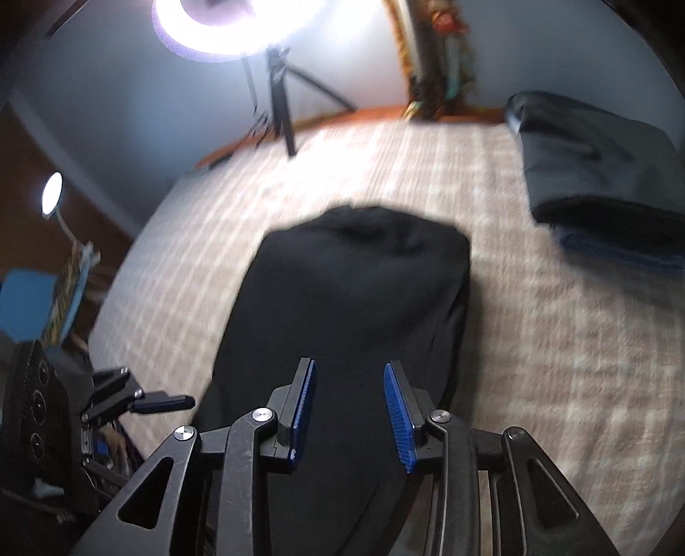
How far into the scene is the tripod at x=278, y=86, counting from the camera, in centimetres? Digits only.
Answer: 29.2
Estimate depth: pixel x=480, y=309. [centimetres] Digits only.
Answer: 16.7
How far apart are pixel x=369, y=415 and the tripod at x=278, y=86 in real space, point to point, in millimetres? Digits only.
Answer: 427
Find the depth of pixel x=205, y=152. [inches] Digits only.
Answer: 22.9
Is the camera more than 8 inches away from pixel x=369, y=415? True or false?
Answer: false
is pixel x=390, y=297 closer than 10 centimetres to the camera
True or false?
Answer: false
